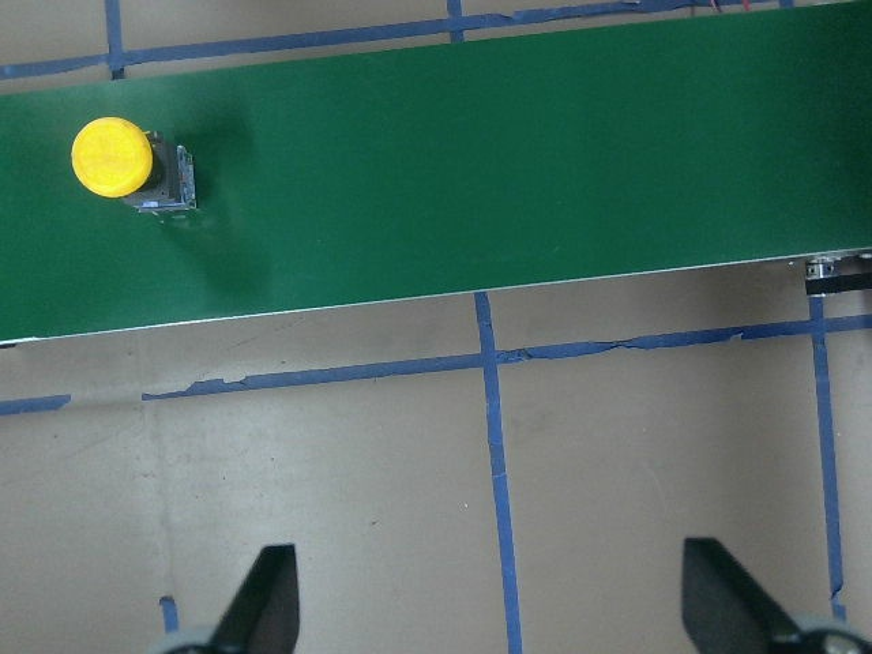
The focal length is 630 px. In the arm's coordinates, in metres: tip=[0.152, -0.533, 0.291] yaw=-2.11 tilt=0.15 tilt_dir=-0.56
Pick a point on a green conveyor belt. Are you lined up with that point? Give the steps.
Green conveyor belt: pixel (701, 142)
Where the gripper would land: (456, 424)
Offset right in the image ≈ 0.148 m
Offset up in the image ≈ 0.176 m
Image right, in the arm's axes = (cos(yaw), sin(yaw)) = (cos(-2.11), sin(-2.11)) = (-0.513, -0.858)
Image up, in the arm's axes = (-sin(yaw), cos(yaw)) = (0.858, -0.513)
Move = offset right * image right + offset up * image up = 0.148 * (-0.513, -0.858) + 0.176 * (0.858, -0.513) = (0.075, -0.217) m
Target = tip + move = (0.152, -0.533) + (0.075, -0.217) = (0.227, -0.750) m
Distance to move = sqrt(0.075^2 + (-0.217)^2) = 0.230 m
Lined up (within 0.02 m)? 0.230 >= 0.02, so no
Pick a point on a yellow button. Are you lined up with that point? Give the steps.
Yellow button: pixel (113, 162)
Where the gripper would land: (456, 424)
Offset right in the image ≈ -0.174 m
Offset up in the image ≈ 0.151 m
Image right, in the arm's axes = (cos(yaw), sin(yaw)) = (cos(-2.11), sin(-2.11)) = (-0.513, -0.858)
Image up, in the arm's axes = (-sin(yaw), cos(yaw)) = (0.858, -0.513)
Move = offset right * image right + offset up * image up = -0.174 * (-0.513, -0.858) + 0.151 * (0.858, -0.513) = (0.219, 0.072) m
Target = tip + move = (0.152, -0.533) + (0.219, 0.072) = (0.371, -0.461) m
Distance to move = sqrt(0.219^2 + 0.072^2) = 0.231 m
Lined up (within 0.02 m)? 0.231 >= 0.02, so no
